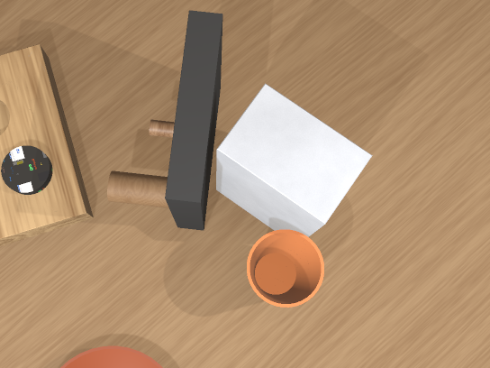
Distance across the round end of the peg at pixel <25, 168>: 2.0 inches
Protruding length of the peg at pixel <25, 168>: 0.5 inches
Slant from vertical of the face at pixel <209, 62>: 90°
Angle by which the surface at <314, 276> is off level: 83°
